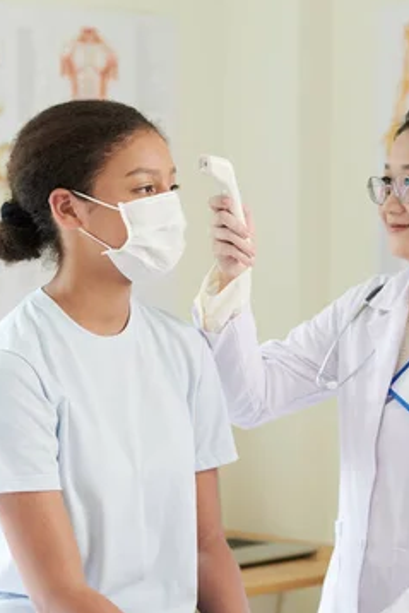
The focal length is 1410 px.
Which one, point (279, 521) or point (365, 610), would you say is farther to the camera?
point (279, 521)

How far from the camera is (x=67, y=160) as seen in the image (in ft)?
6.25

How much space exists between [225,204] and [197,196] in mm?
1467

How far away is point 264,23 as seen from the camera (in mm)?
3464

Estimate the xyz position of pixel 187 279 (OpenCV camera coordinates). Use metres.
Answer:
(-0.04, -0.07, 3.54)

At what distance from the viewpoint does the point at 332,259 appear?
3452mm

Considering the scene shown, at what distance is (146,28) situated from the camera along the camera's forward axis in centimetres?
344

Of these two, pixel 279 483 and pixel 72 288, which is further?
pixel 279 483

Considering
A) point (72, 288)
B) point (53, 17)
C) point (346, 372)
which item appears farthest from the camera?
point (53, 17)

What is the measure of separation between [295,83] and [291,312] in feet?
1.80

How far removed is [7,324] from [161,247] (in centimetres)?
23

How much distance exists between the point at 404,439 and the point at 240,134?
61.4 inches

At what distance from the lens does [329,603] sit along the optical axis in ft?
7.22

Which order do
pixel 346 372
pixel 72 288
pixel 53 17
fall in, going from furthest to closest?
pixel 53 17 > pixel 346 372 > pixel 72 288

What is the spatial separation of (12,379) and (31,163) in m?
0.33

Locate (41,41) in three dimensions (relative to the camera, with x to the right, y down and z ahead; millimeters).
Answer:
(-373, -607, 3292)

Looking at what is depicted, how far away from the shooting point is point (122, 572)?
5.93 feet

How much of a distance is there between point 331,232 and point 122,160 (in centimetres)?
161

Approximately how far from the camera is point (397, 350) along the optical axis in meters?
2.19

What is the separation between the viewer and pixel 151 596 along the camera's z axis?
1.83 metres

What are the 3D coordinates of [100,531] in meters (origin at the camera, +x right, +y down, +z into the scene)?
(-0.13, 0.29, 1.80)

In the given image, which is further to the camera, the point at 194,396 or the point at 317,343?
the point at 317,343

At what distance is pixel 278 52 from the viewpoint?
3.44 m
